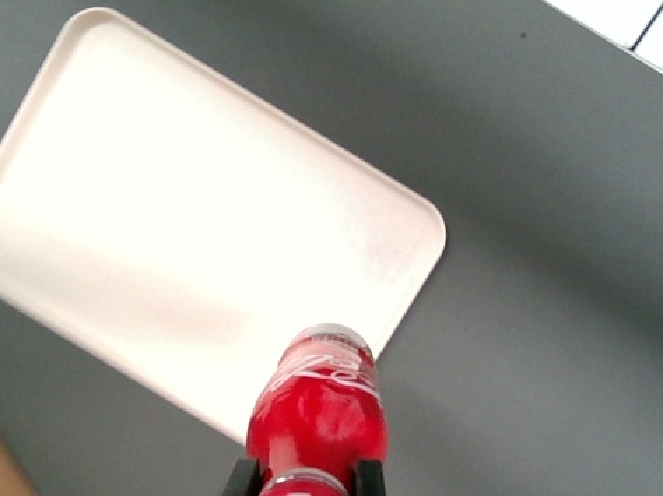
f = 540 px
Estimate the cream-white tray's real width, not how big it looks in the image.
Answer: 273 millimetres
Measure longest side of the cream-white tray.
Answer: 387 millimetres
Depth of the bottle from the viewer?
Answer: 160 millimetres
Determine the distance from the bottle at (316, 422) to the cream-white tray at (157, 214).
Answer: 375 millimetres
